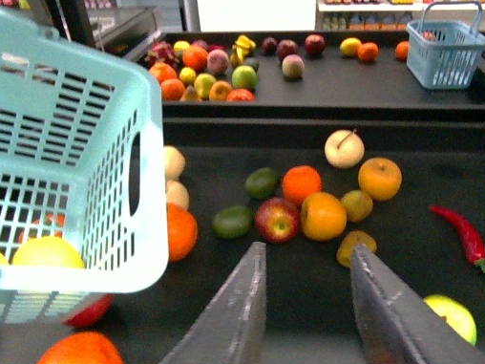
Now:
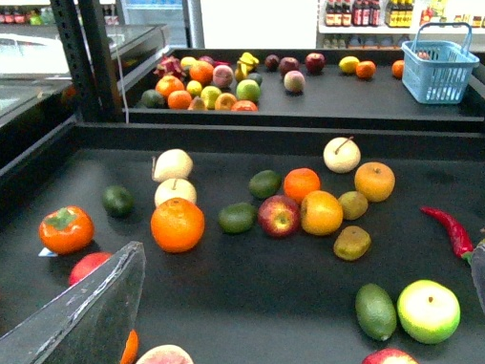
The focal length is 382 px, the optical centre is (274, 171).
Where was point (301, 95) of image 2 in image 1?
[300, 81]
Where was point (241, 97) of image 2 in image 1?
[236, 86]
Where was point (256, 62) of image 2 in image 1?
[252, 46]
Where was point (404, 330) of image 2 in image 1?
hidden
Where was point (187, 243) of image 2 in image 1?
[179, 252]
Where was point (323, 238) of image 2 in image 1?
[325, 243]
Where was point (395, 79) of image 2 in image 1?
[399, 62]
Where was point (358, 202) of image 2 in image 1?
[362, 202]
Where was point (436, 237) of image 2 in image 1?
[447, 240]
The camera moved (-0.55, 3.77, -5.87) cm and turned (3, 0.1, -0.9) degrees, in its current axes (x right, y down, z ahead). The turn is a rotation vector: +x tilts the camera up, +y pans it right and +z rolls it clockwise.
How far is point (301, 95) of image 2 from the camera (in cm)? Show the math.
In image 1: (300, 81)
Lens distortion: small
Corrected for the turn = (300, 81) rotated by (-3, -0.1, 0.9) degrees = (300, 102)
Parallax in y = 102 - 95 = 7 px, too small to triangulate
Estimated depth: about 139.1 cm
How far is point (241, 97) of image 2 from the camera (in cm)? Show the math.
In image 1: (236, 86)
Lens distortion: small
Corrected for the turn = (236, 86) rotated by (-3, -0.1, 0.9) degrees = (237, 106)
Parallax in y = 106 - 97 = 9 px, too small to triangulate
Estimated depth: about 132.6 cm
